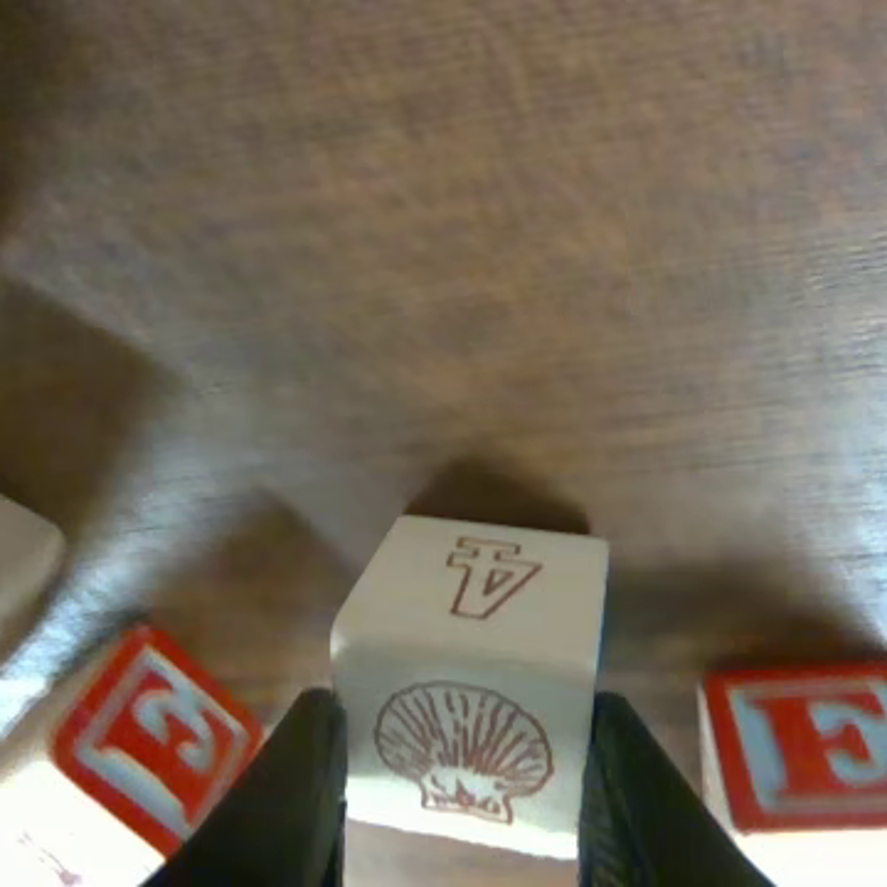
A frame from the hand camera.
The lateral and vertical move bringing the gripper in line with the pale block located at (464, 636) is 0.1cm right and 1.4cm up.
The left-right offset of the red-faced block located at (843, 797) with respect to the end effector is 4.8cm right.
Seen from the camera, the red-faced block located at (843, 797) lies at a depth of 9.8cm.
In the camera picture, the vertical way to aim at the red-faced block located at (843, 797) is down.
